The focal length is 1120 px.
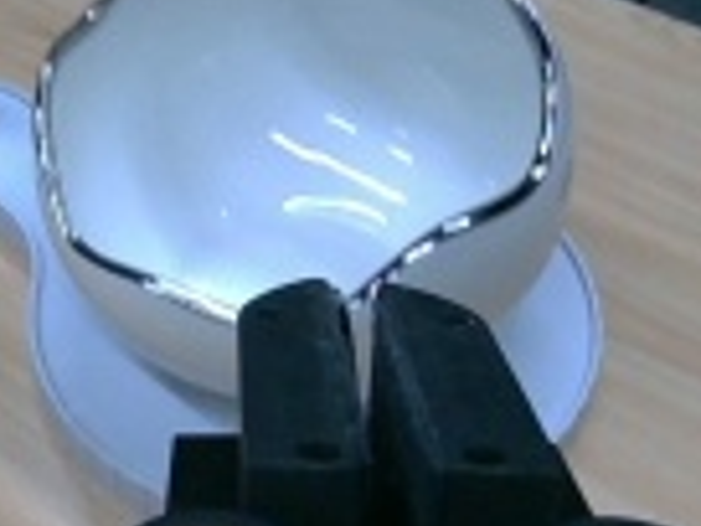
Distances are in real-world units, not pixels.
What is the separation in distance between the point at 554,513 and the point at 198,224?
9.91 inches

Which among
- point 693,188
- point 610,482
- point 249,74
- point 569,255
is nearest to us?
point 610,482

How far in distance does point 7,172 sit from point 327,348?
0.298 meters

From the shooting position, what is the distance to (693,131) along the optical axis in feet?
1.412

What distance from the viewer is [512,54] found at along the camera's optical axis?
0.288 meters

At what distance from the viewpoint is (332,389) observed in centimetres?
9.0

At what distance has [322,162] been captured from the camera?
336mm

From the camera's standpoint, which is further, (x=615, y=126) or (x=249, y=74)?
(x=615, y=126)

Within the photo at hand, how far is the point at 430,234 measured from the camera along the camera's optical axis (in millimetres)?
243

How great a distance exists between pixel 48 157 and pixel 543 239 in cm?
12.3

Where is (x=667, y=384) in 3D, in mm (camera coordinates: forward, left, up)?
(337, -93, -36)

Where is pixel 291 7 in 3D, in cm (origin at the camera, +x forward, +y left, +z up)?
(32.4, 1.7, 7.2)

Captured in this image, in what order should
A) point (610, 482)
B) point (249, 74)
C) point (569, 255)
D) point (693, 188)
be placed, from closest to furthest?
point (610, 482) → point (249, 74) → point (569, 255) → point (693, 188)

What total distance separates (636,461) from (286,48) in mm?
154

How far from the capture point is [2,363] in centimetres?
32.6

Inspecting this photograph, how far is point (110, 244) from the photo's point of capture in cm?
29.2

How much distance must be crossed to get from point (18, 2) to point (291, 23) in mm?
193

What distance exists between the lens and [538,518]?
0.078 meters

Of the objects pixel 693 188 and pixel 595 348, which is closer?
pixel 595 348

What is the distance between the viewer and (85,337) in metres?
0.317

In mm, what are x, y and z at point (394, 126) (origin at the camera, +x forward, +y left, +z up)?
(334, -12, 40)

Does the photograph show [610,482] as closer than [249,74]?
Yes
